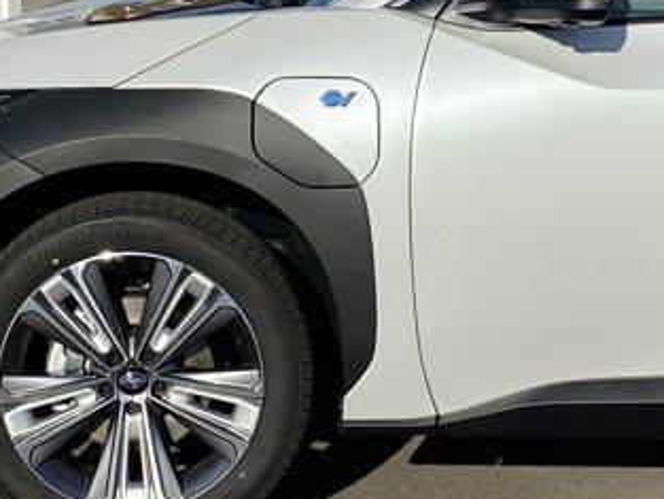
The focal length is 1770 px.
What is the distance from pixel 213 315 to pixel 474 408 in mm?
651

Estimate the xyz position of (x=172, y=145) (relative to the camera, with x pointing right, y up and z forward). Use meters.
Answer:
(-0.37, 0.24, 4.07)

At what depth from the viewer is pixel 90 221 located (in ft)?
13.6

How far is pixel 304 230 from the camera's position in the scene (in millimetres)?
4091

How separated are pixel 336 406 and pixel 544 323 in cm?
58

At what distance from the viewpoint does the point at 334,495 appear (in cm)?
472

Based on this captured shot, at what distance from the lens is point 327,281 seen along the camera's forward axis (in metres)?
4.14

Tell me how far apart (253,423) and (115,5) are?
134 centimetres

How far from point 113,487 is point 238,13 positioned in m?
1.18

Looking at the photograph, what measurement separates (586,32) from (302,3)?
790 millimetres

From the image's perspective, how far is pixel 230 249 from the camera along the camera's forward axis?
4.13 meters

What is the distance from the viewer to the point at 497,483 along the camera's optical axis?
4828mm

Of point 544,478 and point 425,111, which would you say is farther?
point 544,478

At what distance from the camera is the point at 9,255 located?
13.7ft

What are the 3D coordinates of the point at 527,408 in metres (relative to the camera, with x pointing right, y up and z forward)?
(0.46, -0.37, 4.17)

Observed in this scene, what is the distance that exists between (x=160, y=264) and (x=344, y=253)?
1.43ft

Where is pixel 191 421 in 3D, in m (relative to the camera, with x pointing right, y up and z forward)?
(-0.33, -0.41, 4.23)

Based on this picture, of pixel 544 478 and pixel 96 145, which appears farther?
pixel 544 478

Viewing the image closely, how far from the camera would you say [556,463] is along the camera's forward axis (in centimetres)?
497

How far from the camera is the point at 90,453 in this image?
443cm
